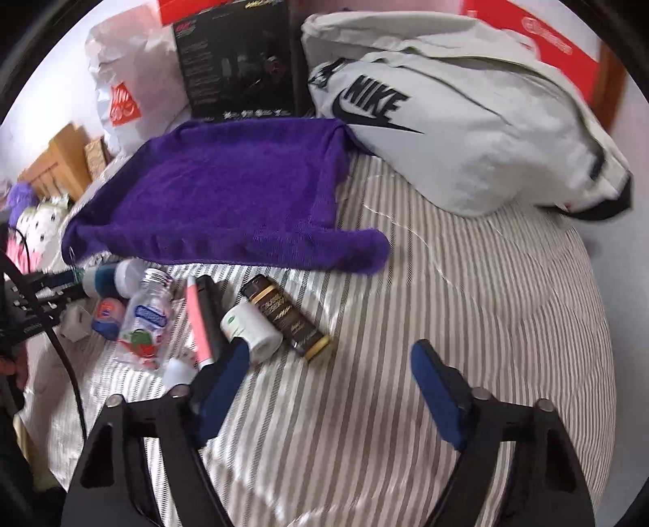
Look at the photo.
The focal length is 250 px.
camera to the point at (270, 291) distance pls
about 17.8 centimetres
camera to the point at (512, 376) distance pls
about 14.5 centimetres
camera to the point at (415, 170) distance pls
about 22.9 centimetres
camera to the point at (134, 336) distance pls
about 13.2 centimetres
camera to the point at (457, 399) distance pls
about 6.7 centimetres
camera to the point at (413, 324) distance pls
about 17.2 centimetres
